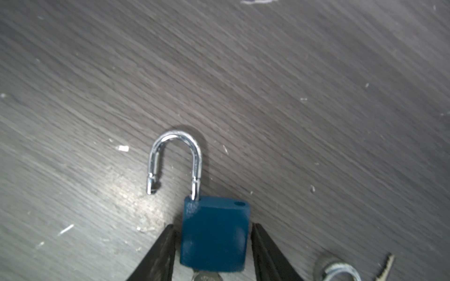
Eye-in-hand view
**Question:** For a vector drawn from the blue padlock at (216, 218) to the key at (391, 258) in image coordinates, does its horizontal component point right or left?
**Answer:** Right.

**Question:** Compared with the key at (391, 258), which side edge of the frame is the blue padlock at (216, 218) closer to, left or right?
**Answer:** Left.

